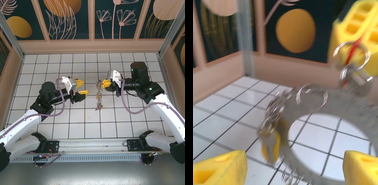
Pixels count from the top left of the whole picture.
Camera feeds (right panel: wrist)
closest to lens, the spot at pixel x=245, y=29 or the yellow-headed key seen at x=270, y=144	The yellow-headed key seen at x=270, y=144
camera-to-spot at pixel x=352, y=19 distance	13.9 centimetres
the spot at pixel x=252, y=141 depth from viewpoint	48.7 centimetres
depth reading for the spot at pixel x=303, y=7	68.3 centimetres
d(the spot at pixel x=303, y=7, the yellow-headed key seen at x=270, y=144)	64.7 centimetres
